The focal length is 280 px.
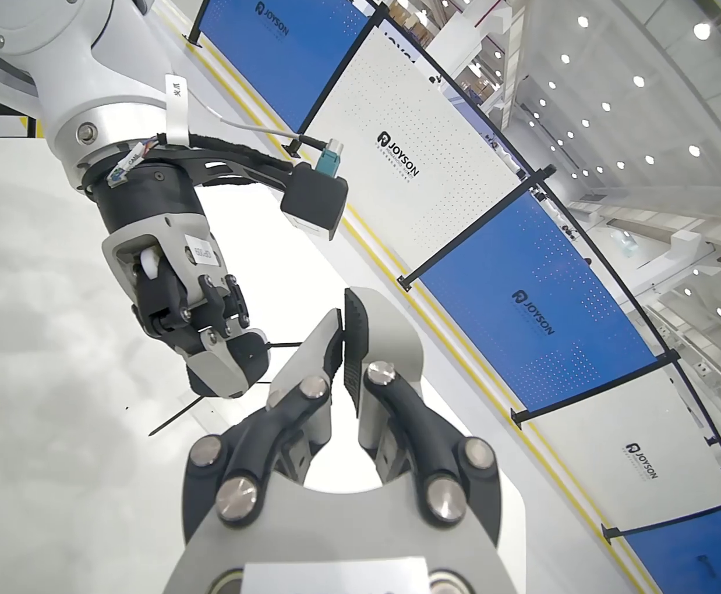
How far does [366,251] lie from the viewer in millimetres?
1953

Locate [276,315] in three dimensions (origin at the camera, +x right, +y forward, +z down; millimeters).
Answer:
(-124, 417, 32)

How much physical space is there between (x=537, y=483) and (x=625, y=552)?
4.313 ft

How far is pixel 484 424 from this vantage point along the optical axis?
1970 millimetres

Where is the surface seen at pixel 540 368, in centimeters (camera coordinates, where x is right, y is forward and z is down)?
(120.6, 190.2, 49.5)

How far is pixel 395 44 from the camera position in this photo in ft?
4.987

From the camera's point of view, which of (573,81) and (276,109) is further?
(573,81)

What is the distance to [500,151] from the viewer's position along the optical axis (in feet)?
5.051

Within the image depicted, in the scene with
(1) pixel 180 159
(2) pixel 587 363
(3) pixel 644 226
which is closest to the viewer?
(1) pixel 180 159

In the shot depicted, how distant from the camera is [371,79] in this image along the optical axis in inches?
63.31

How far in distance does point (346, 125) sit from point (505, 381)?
204.5 centimetres

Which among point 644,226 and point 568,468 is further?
point 644,226

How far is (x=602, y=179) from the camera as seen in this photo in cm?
679.4

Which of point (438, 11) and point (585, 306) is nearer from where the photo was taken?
point (585, 306)

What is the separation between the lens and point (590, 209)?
6959 millimetres

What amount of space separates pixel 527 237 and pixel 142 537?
1.875 meters

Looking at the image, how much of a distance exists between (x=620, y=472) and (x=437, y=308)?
1936 mm

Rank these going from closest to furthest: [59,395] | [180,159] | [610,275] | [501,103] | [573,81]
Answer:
[180,159] → [59,395] → [610,275] → [573,81] → [501,103]

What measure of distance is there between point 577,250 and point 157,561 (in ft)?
6.505

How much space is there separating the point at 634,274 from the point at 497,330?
5.787 meters

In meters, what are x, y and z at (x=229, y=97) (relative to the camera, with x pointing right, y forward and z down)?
(-0.921, 1.905, -1.394)

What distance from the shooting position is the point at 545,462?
2.237 m

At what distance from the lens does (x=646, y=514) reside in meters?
2.069
